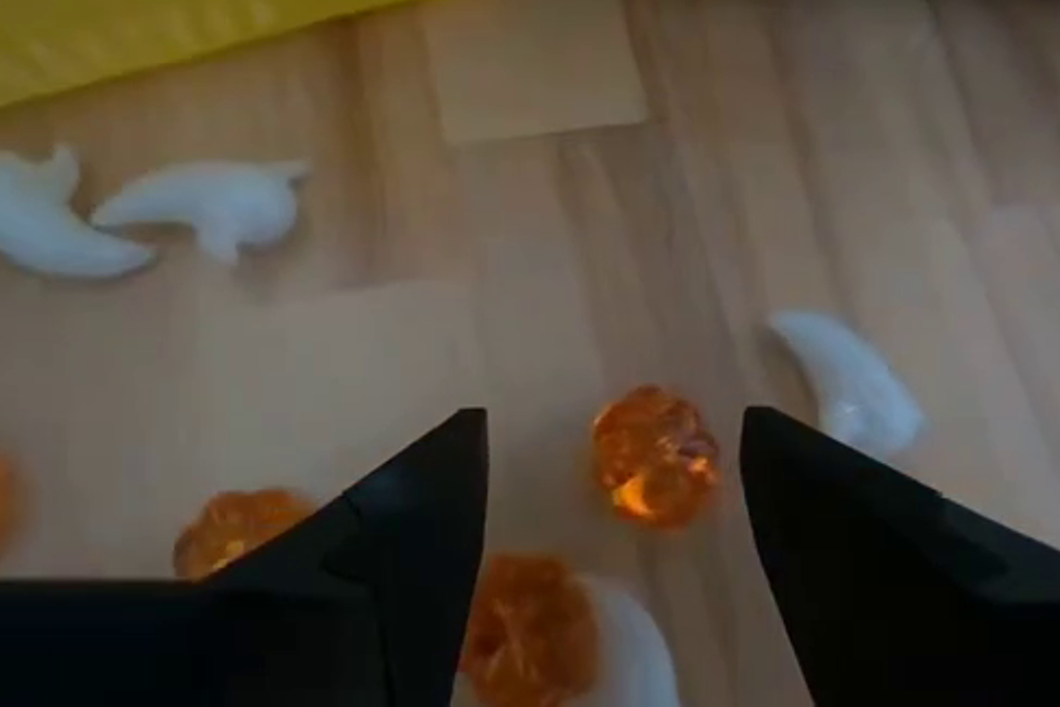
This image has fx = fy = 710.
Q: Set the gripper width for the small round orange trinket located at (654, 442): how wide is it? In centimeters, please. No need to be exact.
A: 2
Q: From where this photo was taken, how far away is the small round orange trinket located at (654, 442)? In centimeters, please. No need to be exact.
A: 12
